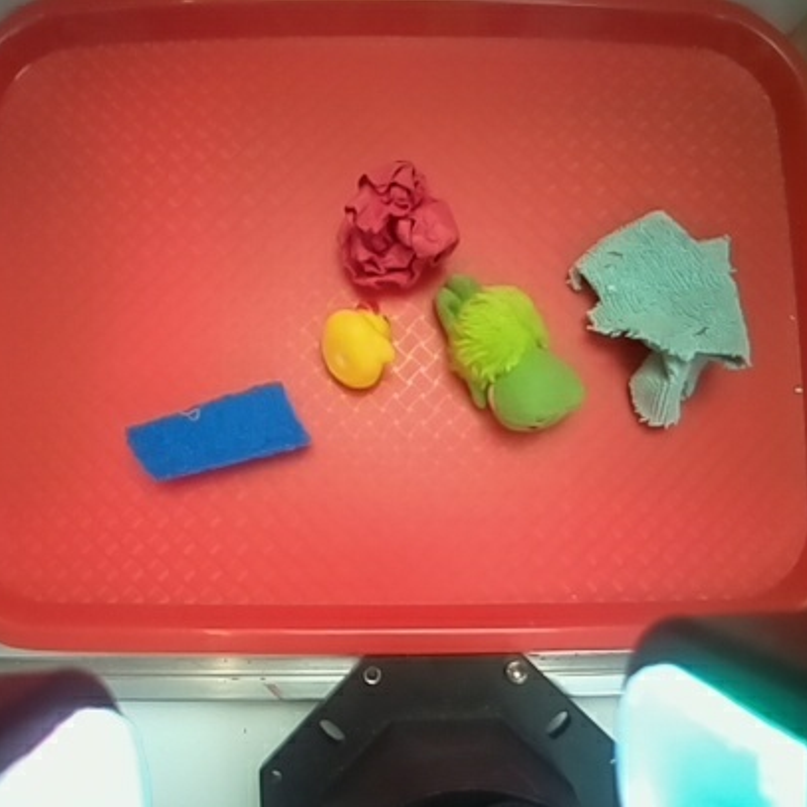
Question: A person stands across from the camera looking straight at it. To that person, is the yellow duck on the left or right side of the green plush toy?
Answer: Right.

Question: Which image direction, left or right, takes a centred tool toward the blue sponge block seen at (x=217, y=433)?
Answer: Left.

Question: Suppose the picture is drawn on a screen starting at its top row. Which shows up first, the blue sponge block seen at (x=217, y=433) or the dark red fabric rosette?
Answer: The dark red fabric rosette.

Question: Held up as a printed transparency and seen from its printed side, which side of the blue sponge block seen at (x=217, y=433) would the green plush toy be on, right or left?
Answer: Right.

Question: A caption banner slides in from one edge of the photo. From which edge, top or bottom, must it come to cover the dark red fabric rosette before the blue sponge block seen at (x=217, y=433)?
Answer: Top.

